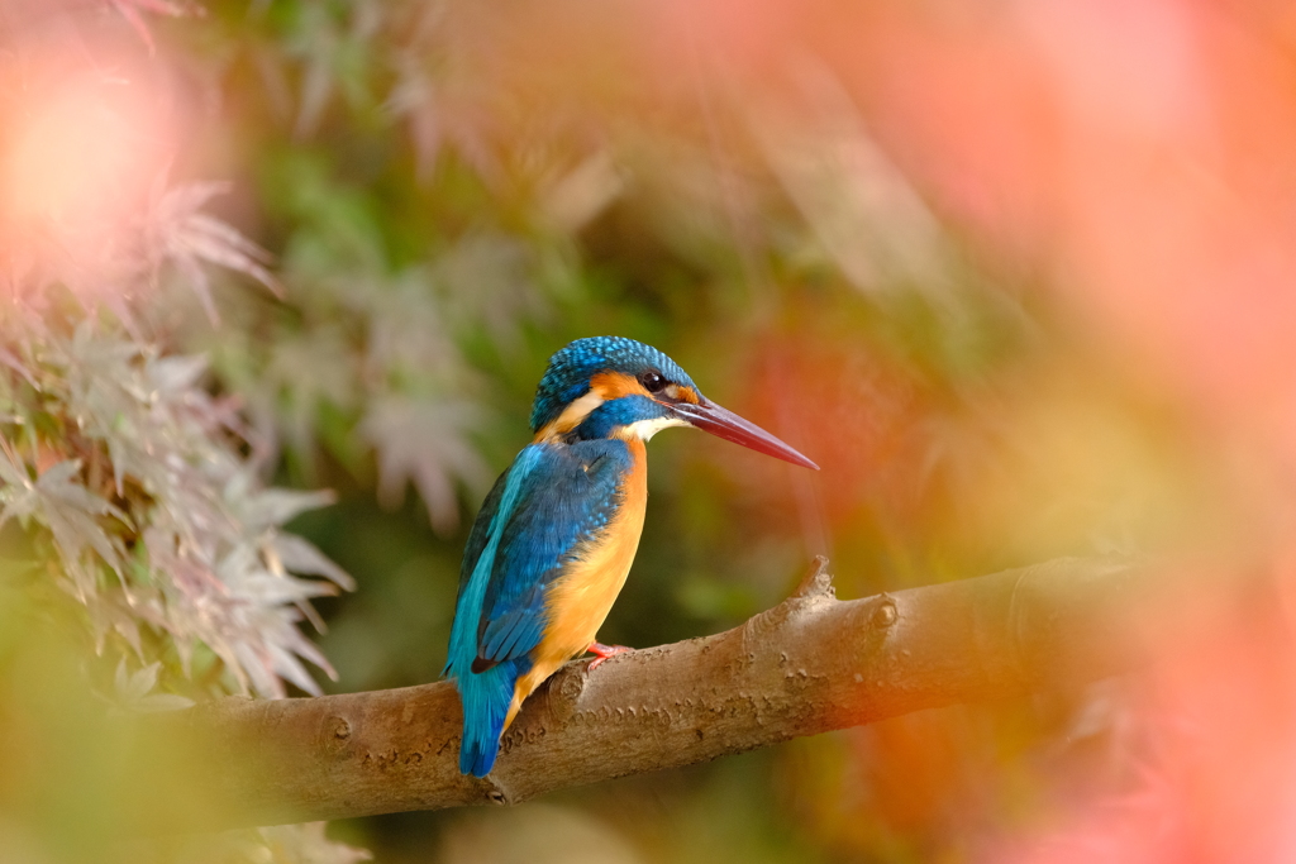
distance from camera to the diagonal branch at (684,698) in mm? Use a full sentence.

The distance between the lens and the diagonal branch at (684,698) is 501 mm.

Depth to the kingfisher at (570,526), please. (in mm) Use a full sentence.

The kingfisher at (570,526) appears at a camera distance of 541 mm.

what depth is pixel (504,543) at
(in mm) Use a full sentence.

Seen from the camera, pixel (504,543) lies at a depth of 543 mm.

Work out which of pixel (709,13) and pixel (861,743) is closer to the camera. Use a full sentence.

Looking at pixel (709,13) and pixel (861,743), the camera sits closer to pixel (709,13).

Could you work out the distance between the kingfisher at (570,526) and pixel (861,743) in mm? Use a full sentence.

Pixel (861,743) lies at a distance from the kingfisher at (570,526) of about 214 mm.

I want to know how far pixel (1249,396) is from the camera. (in mm) Use a full sentence.

Along the camera's viewing axis, pixel (1249,396) is 531 mm out.

Estimate the true distance between the diagonal branch at (684,698) and pixel (1249,396). (in mm) Use a full sentence.

The segment joining the diagonal branch at (684,698) and pixel (1249,396) has a length of 175 mm.

